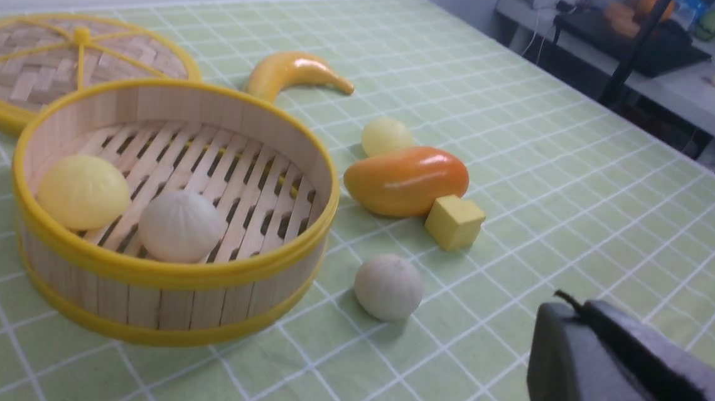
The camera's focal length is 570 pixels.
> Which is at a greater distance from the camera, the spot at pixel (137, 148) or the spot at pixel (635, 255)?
the spot at pixel (635, 255)
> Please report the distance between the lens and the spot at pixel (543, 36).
128.1 cm
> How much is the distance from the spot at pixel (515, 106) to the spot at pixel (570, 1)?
71.2 cm
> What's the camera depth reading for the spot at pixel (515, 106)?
79.2 cm
